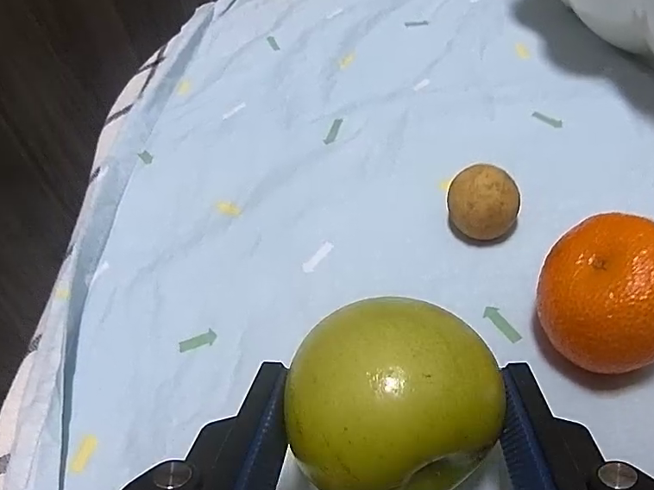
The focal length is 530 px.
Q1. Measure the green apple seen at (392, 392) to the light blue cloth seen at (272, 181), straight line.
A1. 0.149 meters

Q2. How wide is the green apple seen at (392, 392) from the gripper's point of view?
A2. 0.043 meters

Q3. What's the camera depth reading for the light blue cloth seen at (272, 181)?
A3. 0.220 meters

